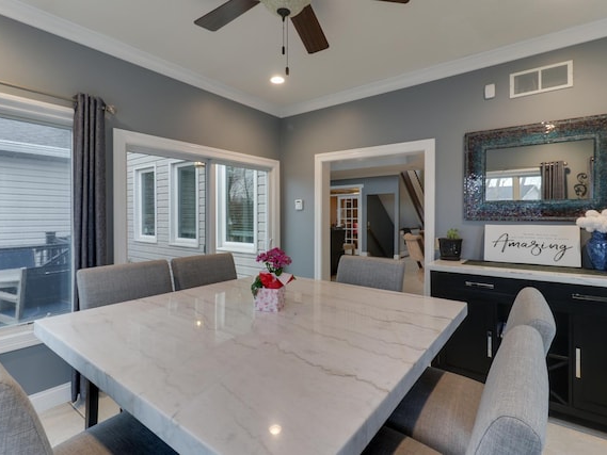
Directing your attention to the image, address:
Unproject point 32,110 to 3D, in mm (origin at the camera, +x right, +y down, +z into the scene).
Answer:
(-1835, -795, 2231)

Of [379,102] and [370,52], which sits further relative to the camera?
[379,102]

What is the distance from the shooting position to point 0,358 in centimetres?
218

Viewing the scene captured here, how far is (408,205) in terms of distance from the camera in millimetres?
10008

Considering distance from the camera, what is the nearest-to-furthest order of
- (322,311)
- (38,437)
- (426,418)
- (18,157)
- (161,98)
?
(38,437)
(426,418)
(322,311)
(18,157)
(161,98)

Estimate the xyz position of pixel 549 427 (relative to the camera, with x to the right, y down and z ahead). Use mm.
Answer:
(1644, 1337, 2116)

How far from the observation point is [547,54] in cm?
249

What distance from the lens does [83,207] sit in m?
2.40

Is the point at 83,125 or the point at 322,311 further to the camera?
the point at 83,125

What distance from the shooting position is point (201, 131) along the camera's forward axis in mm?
3250

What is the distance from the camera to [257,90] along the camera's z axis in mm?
3479

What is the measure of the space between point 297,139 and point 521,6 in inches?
96.9

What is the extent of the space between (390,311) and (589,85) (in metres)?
2.37

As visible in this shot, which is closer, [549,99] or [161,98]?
[549,99]

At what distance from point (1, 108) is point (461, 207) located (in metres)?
3.51

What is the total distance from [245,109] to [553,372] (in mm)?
3656

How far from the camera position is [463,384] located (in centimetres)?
138

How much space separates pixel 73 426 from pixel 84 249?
1.17 metres

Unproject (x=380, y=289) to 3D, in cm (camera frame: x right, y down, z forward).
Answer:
(50, 41, 210)

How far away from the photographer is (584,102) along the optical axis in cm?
236

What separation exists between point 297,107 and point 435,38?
1.83 m

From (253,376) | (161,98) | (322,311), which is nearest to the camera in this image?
(253,376)

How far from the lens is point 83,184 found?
240 centimetres
